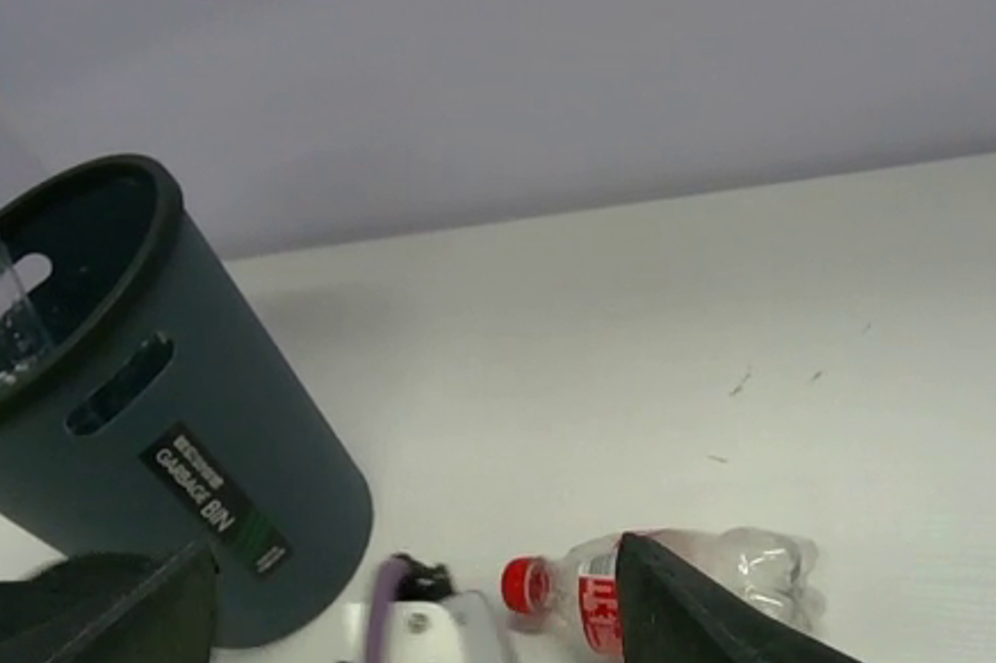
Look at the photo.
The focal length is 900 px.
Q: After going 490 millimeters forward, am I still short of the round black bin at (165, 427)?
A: no
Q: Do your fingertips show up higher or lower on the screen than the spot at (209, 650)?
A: higher
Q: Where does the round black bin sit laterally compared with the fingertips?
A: 127 millimeters to the left
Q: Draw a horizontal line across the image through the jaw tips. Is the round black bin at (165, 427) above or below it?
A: above
